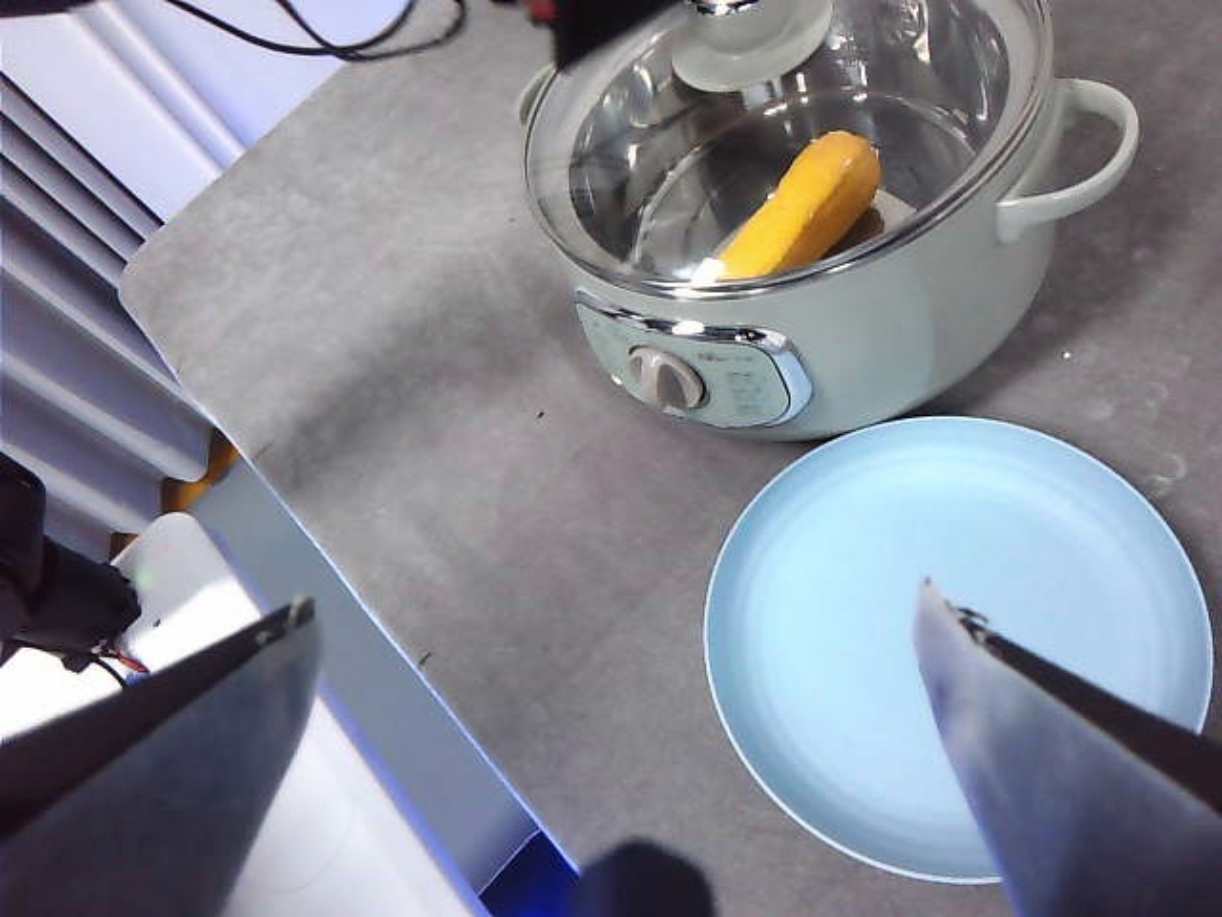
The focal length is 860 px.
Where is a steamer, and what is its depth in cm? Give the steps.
Location: (900, 337)
Endpoints: (537, 220), (1058, 220)
Span in pixels = 1058 - 537 = 521 px
Actual span ≈ 22.4 cm
Distance from the camera = focal length * actual span / span in pixels = 860 * 22.4 / 521 = 37.0 cm
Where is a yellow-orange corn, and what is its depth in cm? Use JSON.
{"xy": [806, 201], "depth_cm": 41.8}
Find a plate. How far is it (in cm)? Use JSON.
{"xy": [860, 593], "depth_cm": 40.4}
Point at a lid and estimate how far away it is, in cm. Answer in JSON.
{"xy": [631, 151], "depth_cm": 47.3}
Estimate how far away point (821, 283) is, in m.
0.338
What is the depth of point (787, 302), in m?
0.344
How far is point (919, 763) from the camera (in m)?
0.360
